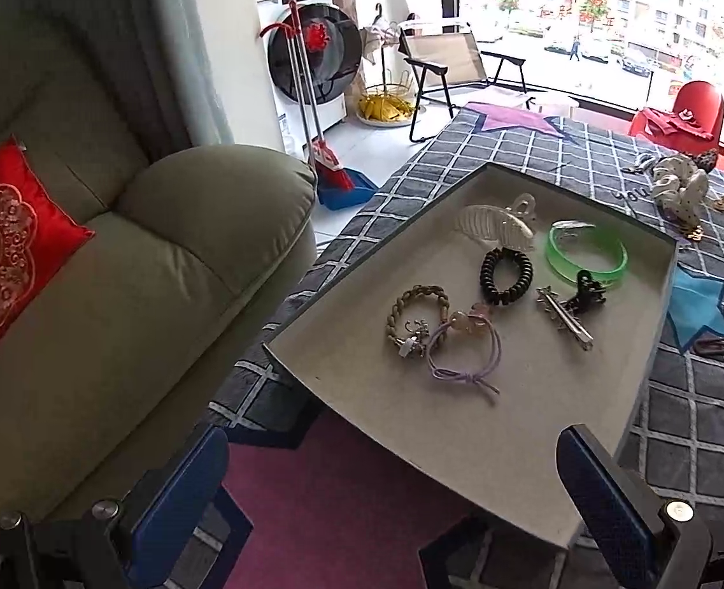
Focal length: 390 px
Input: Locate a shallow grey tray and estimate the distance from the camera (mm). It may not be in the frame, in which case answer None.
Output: [521, 489], 186 mm
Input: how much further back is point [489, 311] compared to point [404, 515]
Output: 78 mm
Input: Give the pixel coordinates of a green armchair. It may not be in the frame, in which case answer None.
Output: [88, 285]
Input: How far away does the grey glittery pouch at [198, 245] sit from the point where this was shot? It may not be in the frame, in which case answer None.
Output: None
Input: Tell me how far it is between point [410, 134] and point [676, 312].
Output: 1730 mm
